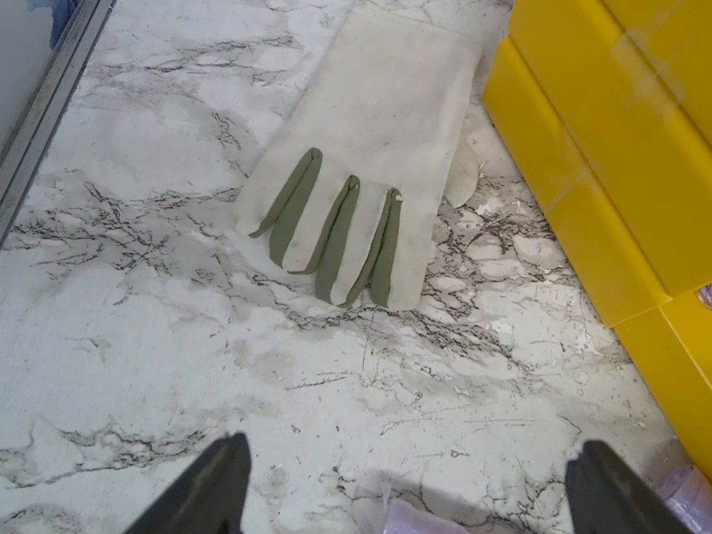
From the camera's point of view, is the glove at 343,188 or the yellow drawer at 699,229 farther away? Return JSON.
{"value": "glove"}
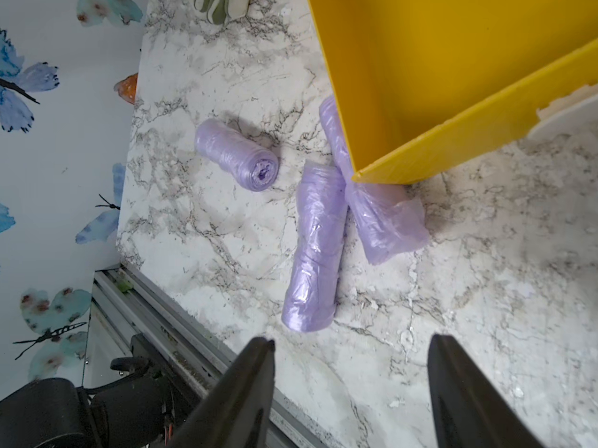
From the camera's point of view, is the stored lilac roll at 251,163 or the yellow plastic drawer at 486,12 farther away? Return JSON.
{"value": "stored lilac roll"}
